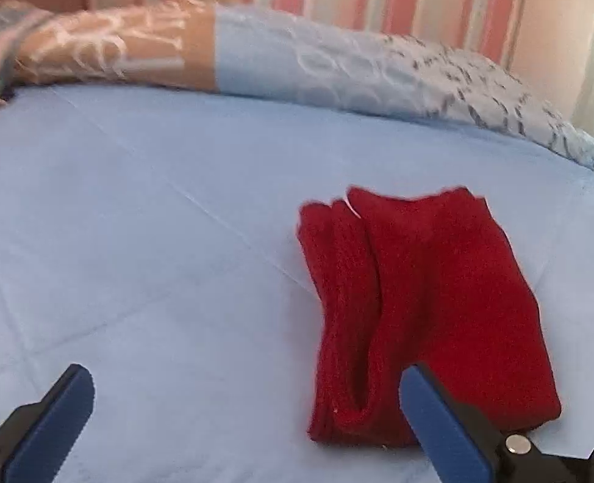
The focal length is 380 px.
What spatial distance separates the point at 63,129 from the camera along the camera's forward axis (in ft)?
1.88

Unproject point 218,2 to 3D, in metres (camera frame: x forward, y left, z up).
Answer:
(1.290, 0.286, 0.983)

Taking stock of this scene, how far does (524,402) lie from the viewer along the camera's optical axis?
23.1cm

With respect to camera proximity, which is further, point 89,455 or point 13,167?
point 13,167

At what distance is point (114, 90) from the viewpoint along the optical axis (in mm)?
774

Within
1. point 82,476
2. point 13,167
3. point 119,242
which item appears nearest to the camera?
point 82,476

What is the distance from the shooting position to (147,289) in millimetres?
319

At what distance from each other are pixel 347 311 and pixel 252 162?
0.34 metres

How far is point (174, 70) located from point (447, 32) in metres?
1.46

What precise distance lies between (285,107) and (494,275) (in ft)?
2.01

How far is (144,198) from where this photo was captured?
1.432 feet

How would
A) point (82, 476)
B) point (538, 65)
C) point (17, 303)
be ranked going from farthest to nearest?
point (538, 65)
point (17, 303)
point (82, 476)

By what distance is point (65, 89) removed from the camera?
0.77 meters

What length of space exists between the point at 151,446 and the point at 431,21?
195.5cm

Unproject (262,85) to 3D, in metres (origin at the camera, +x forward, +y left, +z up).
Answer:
(0.795, 0.070, 0.353)

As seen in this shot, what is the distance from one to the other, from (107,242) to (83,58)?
2.226 ft

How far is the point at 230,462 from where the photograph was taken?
0.21 metres

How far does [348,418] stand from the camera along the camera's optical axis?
213mm

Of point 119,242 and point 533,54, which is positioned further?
point 533,54

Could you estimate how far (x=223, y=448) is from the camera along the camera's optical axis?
0.723ft

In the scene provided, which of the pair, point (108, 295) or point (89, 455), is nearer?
point (89, 455)

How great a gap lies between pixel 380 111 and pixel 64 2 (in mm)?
1523

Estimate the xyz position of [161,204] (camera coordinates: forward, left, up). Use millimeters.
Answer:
(429, 162, 45)
